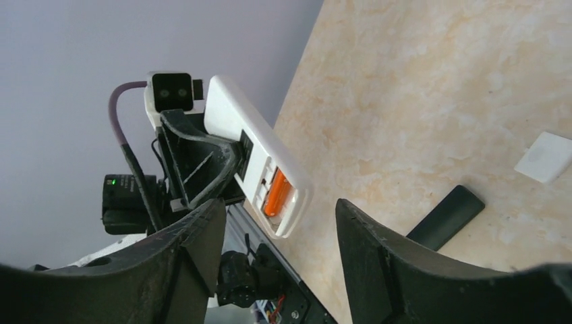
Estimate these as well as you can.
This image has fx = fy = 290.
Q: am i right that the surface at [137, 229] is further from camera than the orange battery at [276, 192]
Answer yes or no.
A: Yes.
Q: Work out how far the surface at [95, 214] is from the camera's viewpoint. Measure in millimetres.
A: Around 671 millimetres.
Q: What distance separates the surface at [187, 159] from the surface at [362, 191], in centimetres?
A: Around 31.4 centimetres.
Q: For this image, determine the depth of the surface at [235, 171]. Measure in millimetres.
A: Around 217 millimetres.
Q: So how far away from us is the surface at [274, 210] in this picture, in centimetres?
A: Around 19.5 centimetres.
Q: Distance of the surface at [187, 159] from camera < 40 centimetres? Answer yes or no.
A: Yes.
